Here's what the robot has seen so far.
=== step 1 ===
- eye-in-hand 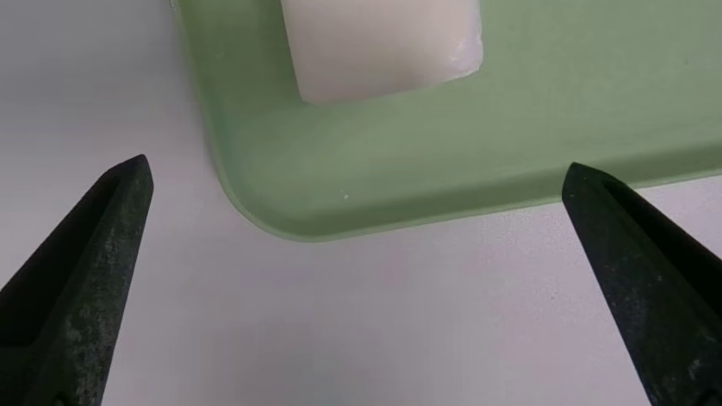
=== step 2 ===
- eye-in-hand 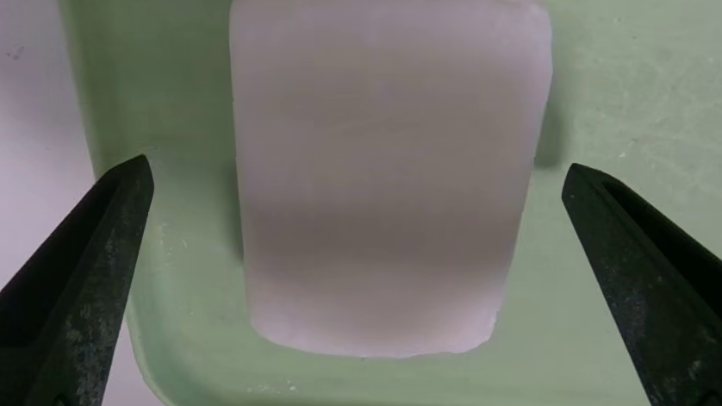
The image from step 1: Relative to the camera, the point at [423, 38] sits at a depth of 17 cm.
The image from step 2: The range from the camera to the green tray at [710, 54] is 13 cm.
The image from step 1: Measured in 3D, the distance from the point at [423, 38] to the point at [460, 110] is 4 cm.
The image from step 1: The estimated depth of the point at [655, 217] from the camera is 10 cm.
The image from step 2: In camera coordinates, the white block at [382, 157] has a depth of 11 cm.
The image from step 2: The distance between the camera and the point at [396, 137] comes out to 11 cm.
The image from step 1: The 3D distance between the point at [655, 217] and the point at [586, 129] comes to 12 cm.
